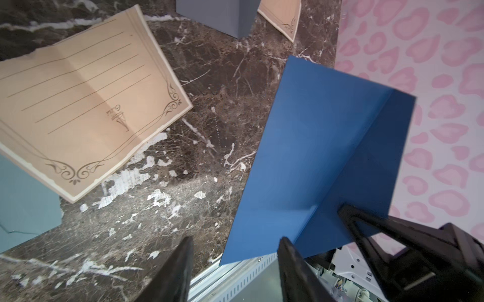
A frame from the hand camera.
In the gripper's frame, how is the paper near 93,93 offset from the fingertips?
Left by 16.2cm, up by 5.6cm, forward by 13.6cm.
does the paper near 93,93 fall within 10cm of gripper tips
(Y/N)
N.
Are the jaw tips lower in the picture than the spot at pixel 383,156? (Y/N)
Y.
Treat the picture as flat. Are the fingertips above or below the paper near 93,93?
Below.
